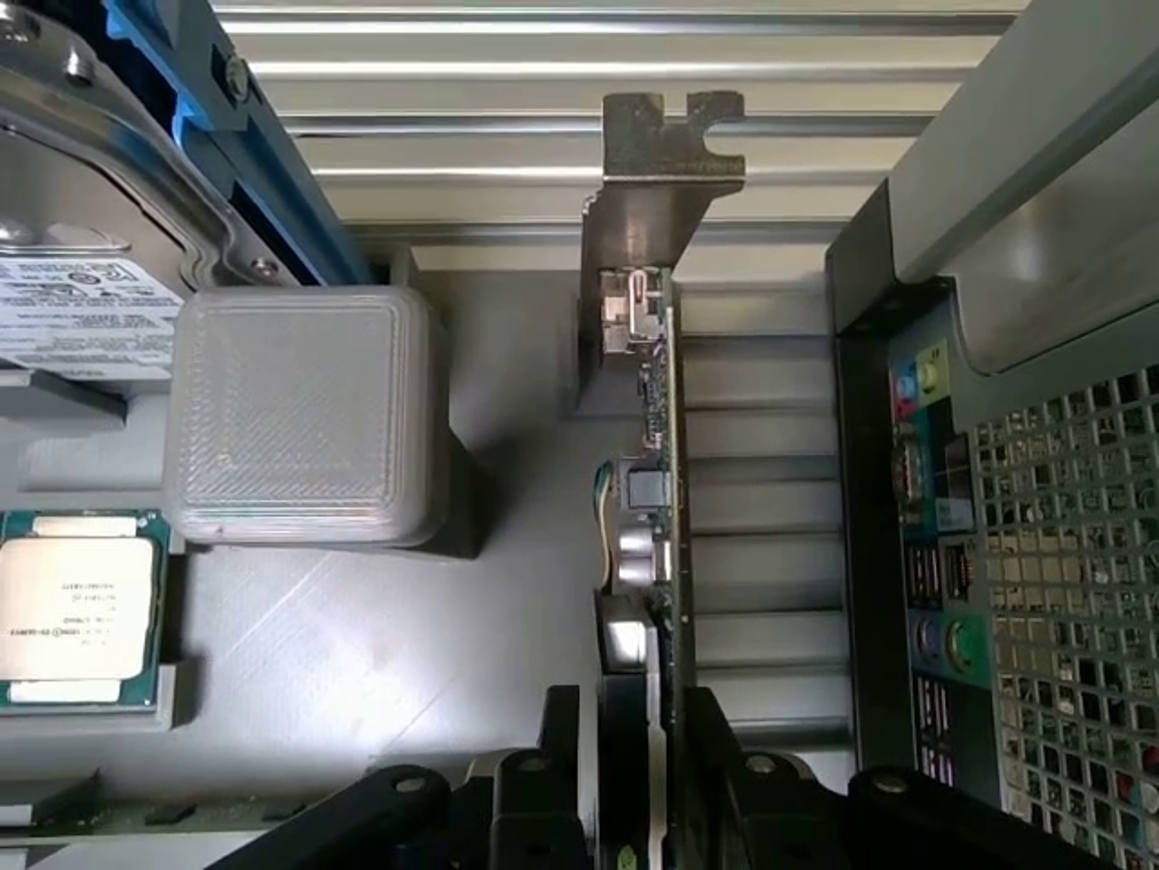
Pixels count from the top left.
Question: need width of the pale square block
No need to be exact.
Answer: around 0.03 m

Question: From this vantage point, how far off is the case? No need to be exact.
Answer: around 0.20 m

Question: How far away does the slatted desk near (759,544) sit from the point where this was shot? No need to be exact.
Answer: around 0.22 m

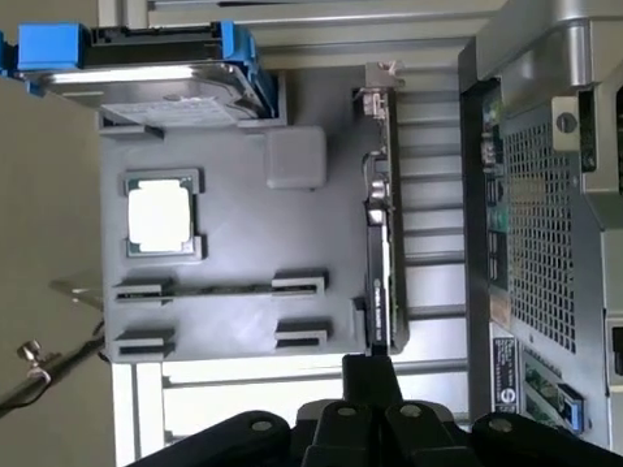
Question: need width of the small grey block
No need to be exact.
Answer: around 0.03 m

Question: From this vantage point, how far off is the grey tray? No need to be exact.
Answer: around 0.37 m

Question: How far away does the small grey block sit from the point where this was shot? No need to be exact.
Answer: around 0.23 m

